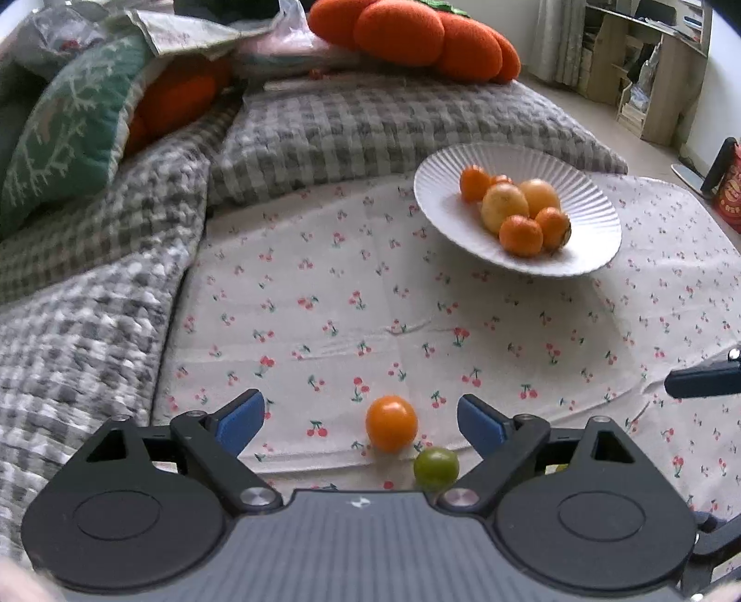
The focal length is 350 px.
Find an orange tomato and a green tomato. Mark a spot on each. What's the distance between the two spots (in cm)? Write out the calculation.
Orange tomato: pixel (392, 423), depth ≈ 20.1 cm
Green tomato: pixel (435, 468), depth ≈ 18.6 cm
Difference in the image plane ≈ 3.5 cm
Depth difference = 20.1 − 18.6 = 1.5 cm
Distance = √(difference in the image plane² + depth difference²) = √(3.5² + 1.5²) = 3.8 cm
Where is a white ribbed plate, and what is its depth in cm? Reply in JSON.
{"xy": [588, 250], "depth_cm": 25.8}
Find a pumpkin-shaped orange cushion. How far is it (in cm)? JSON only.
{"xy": [417, 36], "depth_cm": 35.1}
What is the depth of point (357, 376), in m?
0.249
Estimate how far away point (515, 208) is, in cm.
27.2
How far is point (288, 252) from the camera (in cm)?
32.9
